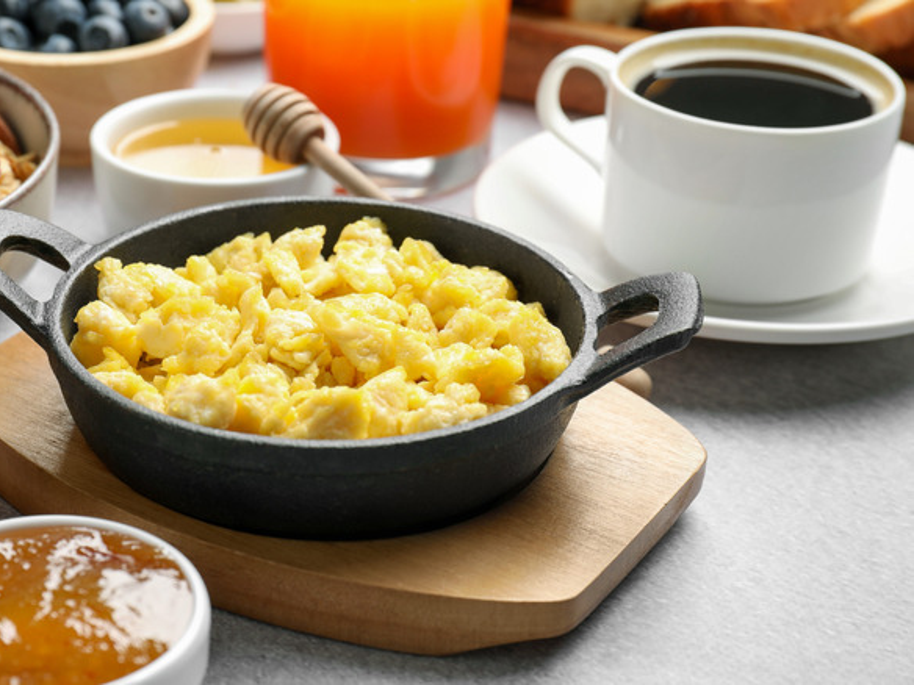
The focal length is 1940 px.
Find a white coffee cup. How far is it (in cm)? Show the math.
Pixel: (736, 168)
Edges: (539, 111), (877, 208)
Size in the image = sqrt((877 - 539)**2 + (208 - 111)**2) = 352 px
Actual size ~ 11.1 cm
Depth = focal length * actual size / size in the image = 1940 * 11.1 / 352 = 61.2 cm
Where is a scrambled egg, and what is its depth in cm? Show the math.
Pixel: (320, 335)
Edges: (80, 330), (568, 349)
Size in the image = sqrt((568 - 80)**2 + (349 - 330)**2) = 488 px
Actual size ~ 13.5 cm
Depth = focal length * actual size / size in the image = 1940 * 13.5 / 488 = 53.7 cm
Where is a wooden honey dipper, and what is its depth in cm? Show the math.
Pixel: (299, 136)
Edges: (249, 96), (392, 199)
Size in the image = sqrt((392 - 249)**2 + (199 - 96)**2) = 176 px
Actual size ~ 6.0 cm
Depth = focal length * actual size / size in the image = 1940 * 6.0 / 176 = 66.1 cm
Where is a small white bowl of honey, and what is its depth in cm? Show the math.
Pixel: (188, 157)
Edges: (94, 160), (338, 144)
Size in the image = sqrt((338 - 94)**2 + (160 - 144)**2) = 245 px
Actual size ~ 8.7 cm
Depth = focal length * actual size / size in the image = 1940 * 8.7 / 245 = 68.9 cm
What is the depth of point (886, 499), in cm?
57.0
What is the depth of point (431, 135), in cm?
72.3
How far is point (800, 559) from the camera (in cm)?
54.6
